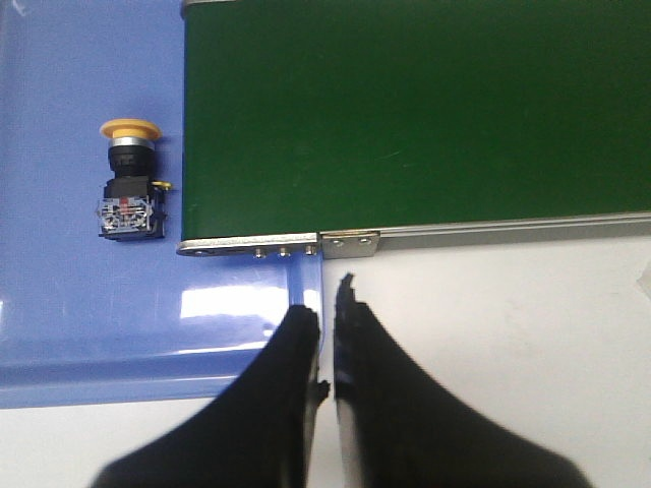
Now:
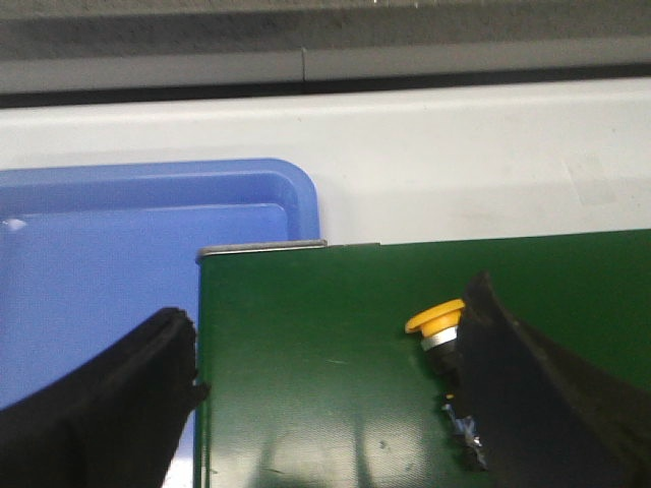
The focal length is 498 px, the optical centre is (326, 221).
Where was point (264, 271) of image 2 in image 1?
[247, 19]
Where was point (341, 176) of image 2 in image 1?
out of view
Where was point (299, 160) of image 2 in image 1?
out of view
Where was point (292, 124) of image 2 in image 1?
out of view
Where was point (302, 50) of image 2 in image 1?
out of view
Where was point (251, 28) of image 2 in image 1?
out of view
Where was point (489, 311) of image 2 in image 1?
on the gripper
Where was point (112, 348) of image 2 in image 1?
on the gripper
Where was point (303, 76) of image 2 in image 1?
out of view
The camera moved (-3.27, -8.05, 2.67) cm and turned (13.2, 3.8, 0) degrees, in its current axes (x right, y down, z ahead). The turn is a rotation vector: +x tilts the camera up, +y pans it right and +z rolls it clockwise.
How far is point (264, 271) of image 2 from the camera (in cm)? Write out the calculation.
Match in image 1: (247, 19)
Lens distortion: small
With the camera's turn undone = (247, 19) rotated by (-13.2, -3.8, 0) degrees = (219, 142)
Shift in y = 142 − 271 = -129 px
Pixels from centre = 142 − 221 = -79 px
Depth = (focal length × move down − pixels from centre × move ahead) / shift = (498 × (-8.05) − (-79) × 2.67) / (-129) = (-4008.9 − (-210.93)) / (-129) = -3797.97 / (-129) = 29.4 cm
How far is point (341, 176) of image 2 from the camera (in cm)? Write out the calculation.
Match in image 1: out of view, so can't triangulate
Estimated depth ≈ 40.7 cm
